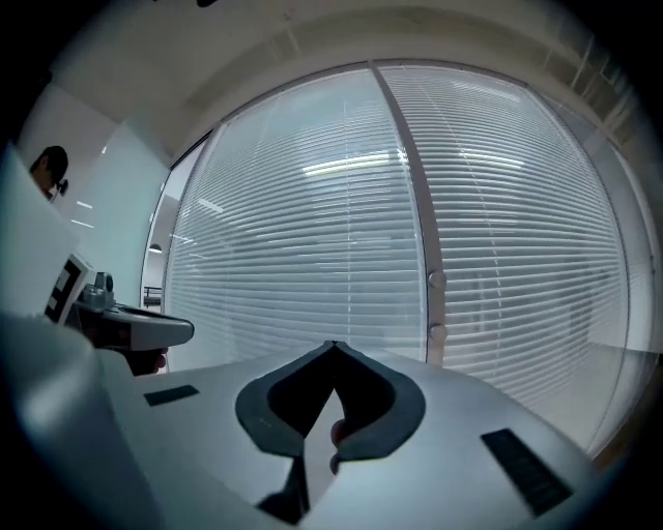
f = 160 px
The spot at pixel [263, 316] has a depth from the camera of 35.9 centimetres.
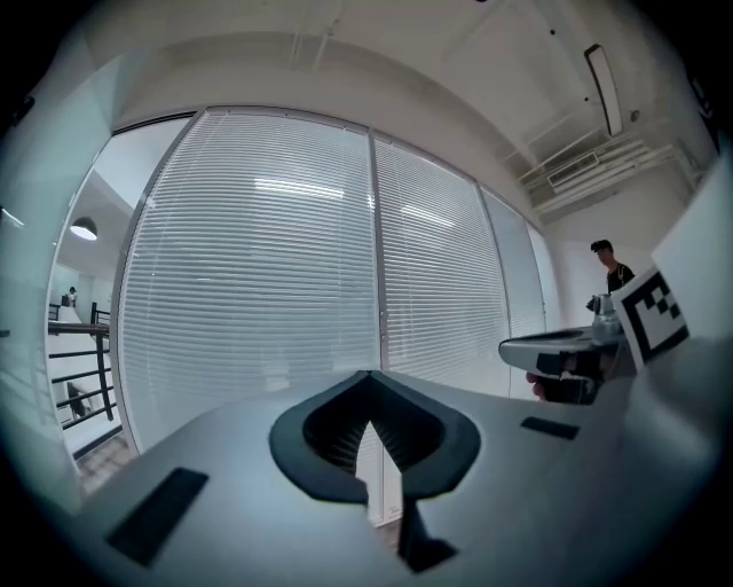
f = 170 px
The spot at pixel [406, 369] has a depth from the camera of 68.5 centimetres.
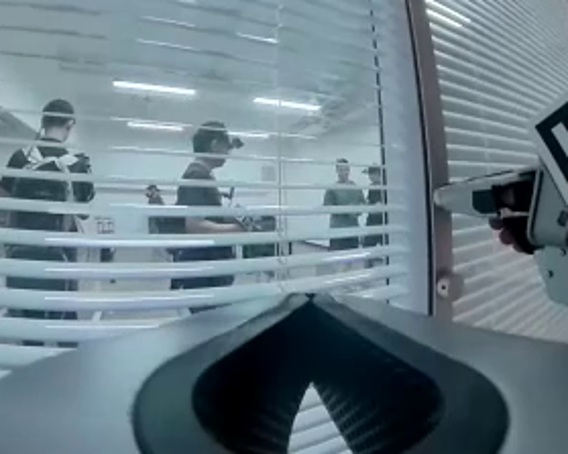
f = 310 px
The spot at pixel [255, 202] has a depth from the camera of 24.7 centimetres.
